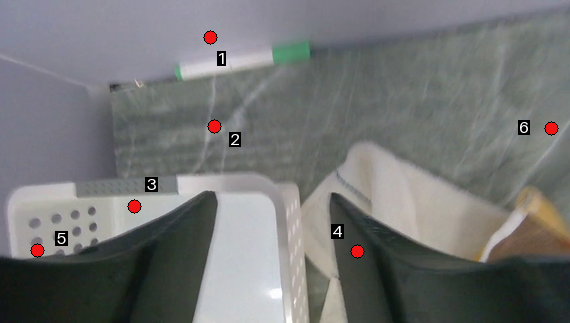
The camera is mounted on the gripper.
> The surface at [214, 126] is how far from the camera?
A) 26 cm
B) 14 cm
A) 26 cm
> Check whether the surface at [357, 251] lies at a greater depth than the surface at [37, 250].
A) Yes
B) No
B) No
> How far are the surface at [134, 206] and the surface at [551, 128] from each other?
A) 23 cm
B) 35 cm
B) 35 cm
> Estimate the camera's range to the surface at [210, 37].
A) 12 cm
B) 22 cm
B) 22 cm
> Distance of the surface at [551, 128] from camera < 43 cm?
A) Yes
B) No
A) Yes
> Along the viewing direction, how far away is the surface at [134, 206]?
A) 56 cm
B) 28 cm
B) 28 cm
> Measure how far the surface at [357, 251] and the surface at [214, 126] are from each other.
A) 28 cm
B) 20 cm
B) 20 cm
